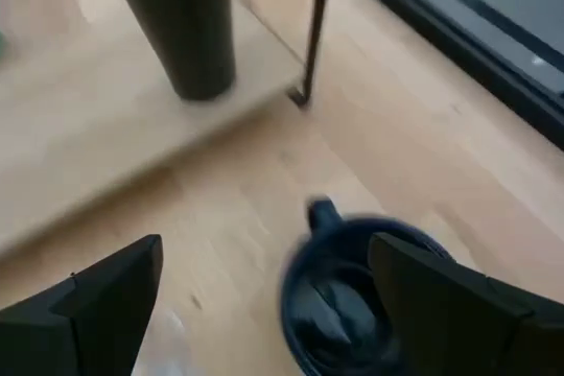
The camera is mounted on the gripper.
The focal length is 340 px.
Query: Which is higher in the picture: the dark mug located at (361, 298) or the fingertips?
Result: The fingertips
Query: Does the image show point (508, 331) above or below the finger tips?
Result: Below
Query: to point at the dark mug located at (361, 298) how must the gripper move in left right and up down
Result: Right 0.086 meters and down 0.109 meters
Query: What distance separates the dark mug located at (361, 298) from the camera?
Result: About 0.252 meters
